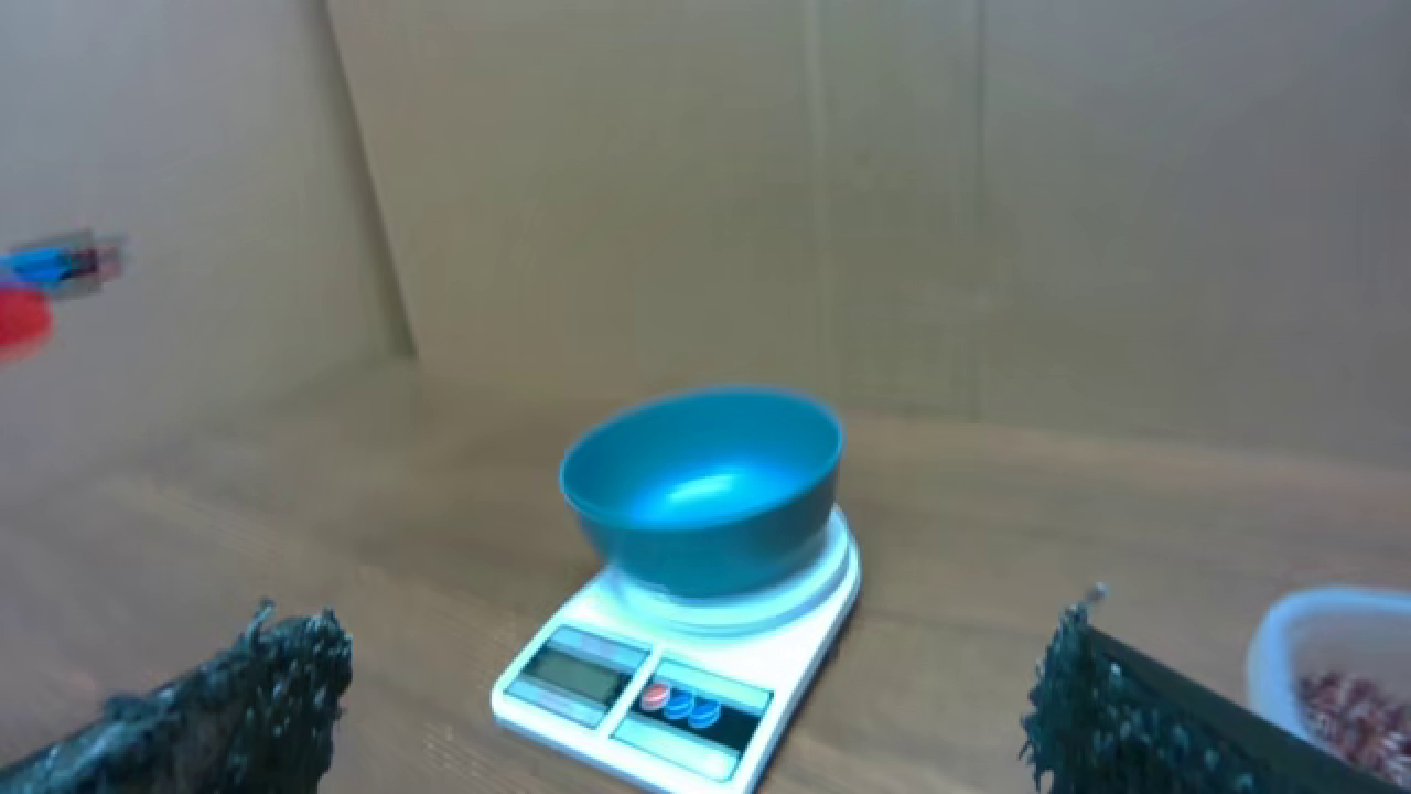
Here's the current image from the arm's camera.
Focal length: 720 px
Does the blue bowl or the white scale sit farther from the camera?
blue bowl

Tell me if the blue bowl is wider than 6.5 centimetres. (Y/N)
Y

